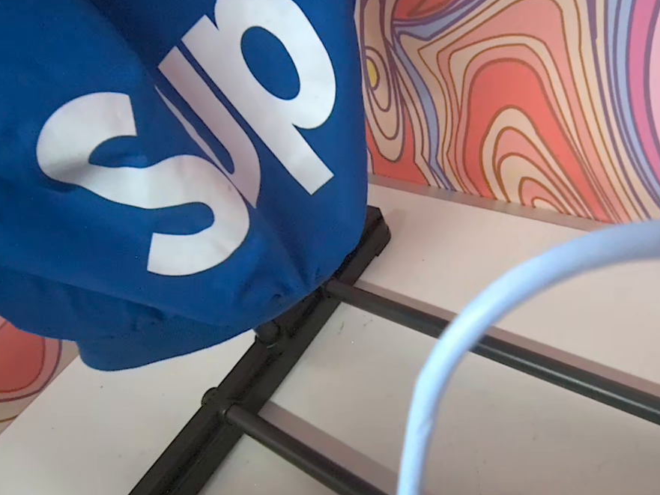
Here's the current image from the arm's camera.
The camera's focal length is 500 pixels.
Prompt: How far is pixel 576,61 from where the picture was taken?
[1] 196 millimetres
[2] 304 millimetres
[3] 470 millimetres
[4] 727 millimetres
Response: 3

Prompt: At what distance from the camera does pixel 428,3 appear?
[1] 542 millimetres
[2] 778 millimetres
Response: 1

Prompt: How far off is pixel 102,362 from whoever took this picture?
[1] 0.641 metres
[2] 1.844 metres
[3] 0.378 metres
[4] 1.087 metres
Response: 3

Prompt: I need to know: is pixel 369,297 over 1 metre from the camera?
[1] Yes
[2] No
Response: 2

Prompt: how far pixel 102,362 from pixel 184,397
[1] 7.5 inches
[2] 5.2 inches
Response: 1

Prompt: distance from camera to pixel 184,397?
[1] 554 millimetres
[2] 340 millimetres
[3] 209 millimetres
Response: 1

